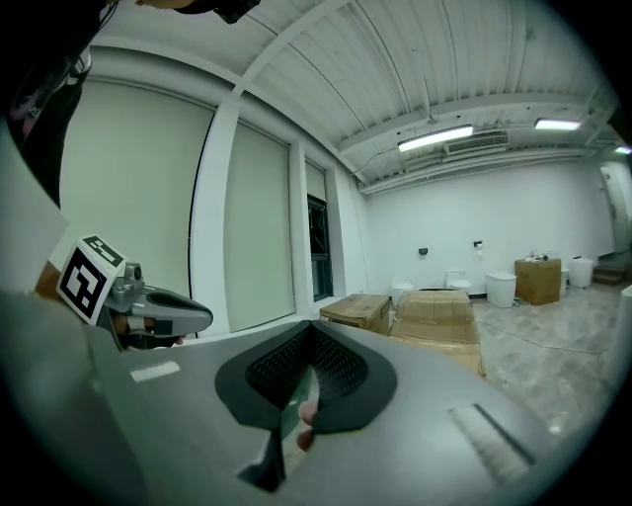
Could you estimate how far point 310,153 is from the camera? In meters, please. Round it. Just the number. Answer: 1.9
What depth does the camera see point 195,171 at? In meters, please. Round it. Just the number. Answer: 0.9
What's the z-distance of point 442,173 from the camera? In meters, please. Round it. Just the number. Answer: 2.1
